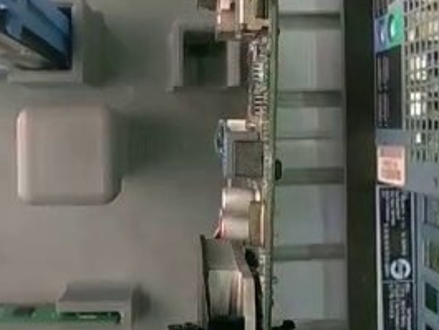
The camera sees the surface at x=431, y=315 at a depth of 32.2 cm.
The range from the camera to the surface at x=429, y=96 is 25.7 cm.
Relative to the camera, the surface at x=408, y=33 sits at a depth of 27.7 cm.
In the depth comparison of the gpu at x=247, y=156 and the grey tray at x=7, y=239, the closer one is the gpu.
A straight line from the grey tray at x=7, y=239 to the surface at x=431, y=315 would be 21.4 cm long.
The z-distance from the camera to the surface at x=347, y=183 is 32.6 cm.
From the lens, the surface at x=357, y=193 is about 32.6 cm away.
